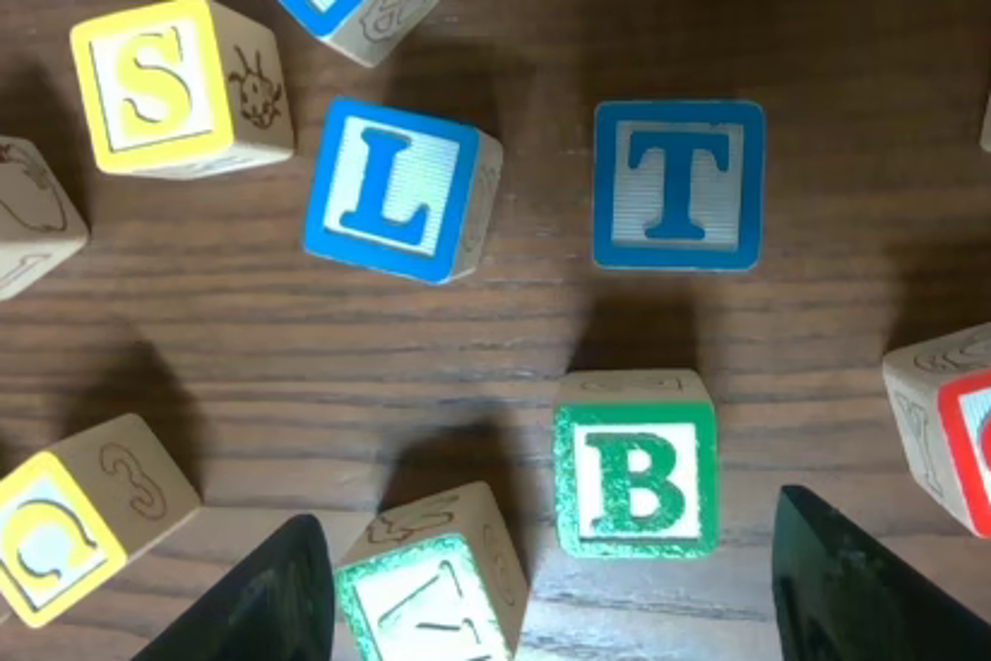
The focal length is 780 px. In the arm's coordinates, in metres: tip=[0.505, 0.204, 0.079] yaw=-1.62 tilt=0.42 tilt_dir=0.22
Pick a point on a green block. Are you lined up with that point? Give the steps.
Green block: pixel (636, 429)
Going straight down, the gripper lands at: (562, 461)
Error right in the image ≈ 0.014 m
Error up in the image ≈ 0.007 m
Image right, in the arm's axes = (cos(yaw), sin(yaw)) = (cos(-1.62), sin(-1.62)) = (-0.049, -0.999)
Image up, in the arm's axes = (-sin(yaw), cos(yaw)) = (0.999, -0.049)
Move = error right × image right + error up × image up = 0.014 × (-0.049, -0.999) + 0.007 × (0.999, -0.049) = (0.006, -0.014) m
Target = tip + move = (0.505, 0.204) + (0.006, -0.014) = (0.511, 0.190) m
Length of the move = √(0.006² + (-0.014)²) = 0.015 m
Lined up (within 0.02 m)? 0.015 < 0.02, so yes
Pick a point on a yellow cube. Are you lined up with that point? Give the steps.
Yellow cube: pixel (181, 82)
Going straight down, the gripper lands at: (562, 461)
Error right in the image ≈ -0.074 m
Error up in the image ≈ 0.071 m
Image right, in the arm's axes = (cos(yaw), sin(yaw)) = (cos(-1.62), sin(-1.62)) = (-0.049, -0.999)
Image up, in the arm's axes = (-sin(yaw), cos(yaw)) = (0.999, -0.049)
Move = error right × image right + error up × image up = -0.074 × (-0.049, -0.999) + 0.071 × (0.999, -0.049) = (0.075, 0.070) m
Target = tip + move = (0.505, 0.204) + (0.075, 0.070) = (0.580, 0.274) m
Length of the move = √(0.075² + 0.070²) = 0.103 m
Lined up (within 0.02 m)? 0.103 ≥ 0.02, so no
